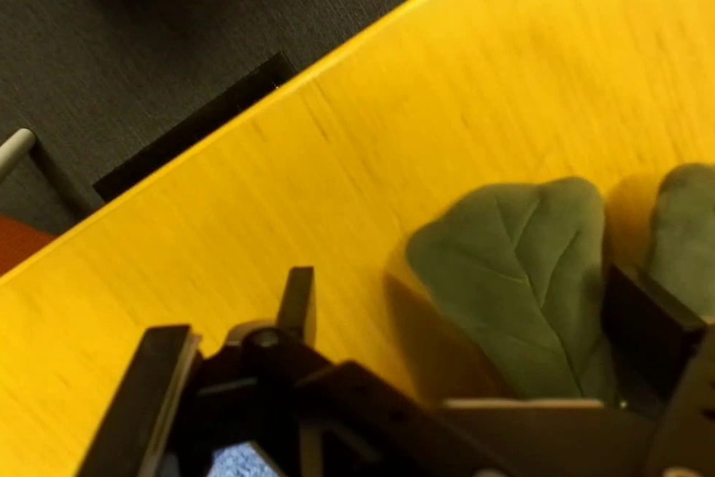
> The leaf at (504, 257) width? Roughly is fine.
about 5 cm
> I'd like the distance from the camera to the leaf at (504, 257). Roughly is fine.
about 16 cm
